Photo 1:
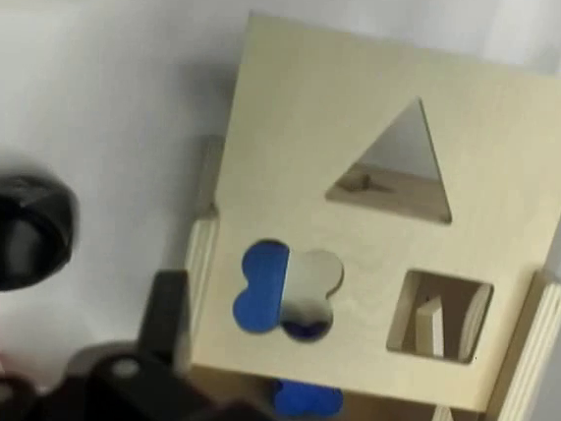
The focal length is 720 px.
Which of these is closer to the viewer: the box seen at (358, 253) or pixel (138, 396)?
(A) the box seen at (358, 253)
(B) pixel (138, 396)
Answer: (B)
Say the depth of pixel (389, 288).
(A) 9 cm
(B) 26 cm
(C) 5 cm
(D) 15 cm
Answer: (B)
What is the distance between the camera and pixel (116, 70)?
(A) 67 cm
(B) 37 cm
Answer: (B)
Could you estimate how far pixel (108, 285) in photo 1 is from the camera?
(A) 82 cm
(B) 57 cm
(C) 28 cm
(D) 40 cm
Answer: (D)
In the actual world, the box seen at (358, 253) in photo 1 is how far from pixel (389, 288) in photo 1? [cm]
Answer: 2 cm
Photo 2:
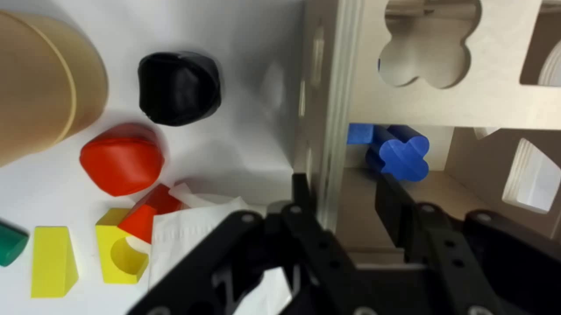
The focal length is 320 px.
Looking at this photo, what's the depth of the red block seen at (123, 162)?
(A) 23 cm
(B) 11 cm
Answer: (A)
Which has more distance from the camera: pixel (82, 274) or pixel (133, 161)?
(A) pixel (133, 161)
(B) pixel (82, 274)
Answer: (B)
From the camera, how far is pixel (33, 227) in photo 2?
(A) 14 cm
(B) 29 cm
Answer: (B)
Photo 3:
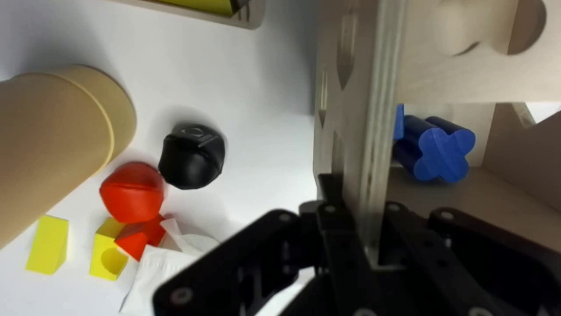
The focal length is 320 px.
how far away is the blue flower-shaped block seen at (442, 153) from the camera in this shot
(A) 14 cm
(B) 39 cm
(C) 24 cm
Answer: (C)
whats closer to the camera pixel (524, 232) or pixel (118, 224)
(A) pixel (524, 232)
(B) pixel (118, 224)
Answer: (A)
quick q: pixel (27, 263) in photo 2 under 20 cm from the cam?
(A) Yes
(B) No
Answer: (B)
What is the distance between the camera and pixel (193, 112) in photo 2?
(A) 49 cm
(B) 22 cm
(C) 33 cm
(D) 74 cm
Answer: (B)
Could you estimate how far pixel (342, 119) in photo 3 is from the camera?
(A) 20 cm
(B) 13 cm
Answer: (B)
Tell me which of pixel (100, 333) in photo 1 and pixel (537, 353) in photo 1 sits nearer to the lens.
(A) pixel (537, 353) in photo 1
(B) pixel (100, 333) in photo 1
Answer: (A)
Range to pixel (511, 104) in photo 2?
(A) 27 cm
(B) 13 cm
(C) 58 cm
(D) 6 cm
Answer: (B)
